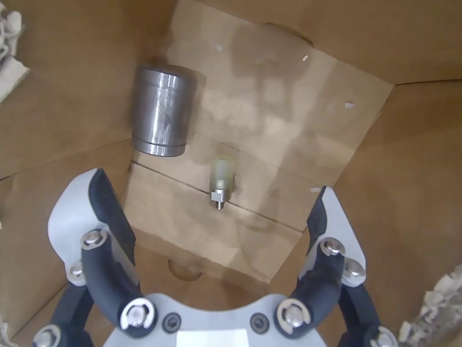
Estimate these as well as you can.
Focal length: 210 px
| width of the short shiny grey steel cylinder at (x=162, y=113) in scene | 5 cm |
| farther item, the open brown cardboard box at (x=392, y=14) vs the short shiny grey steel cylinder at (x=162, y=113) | the short shiny grey steel cylinder |
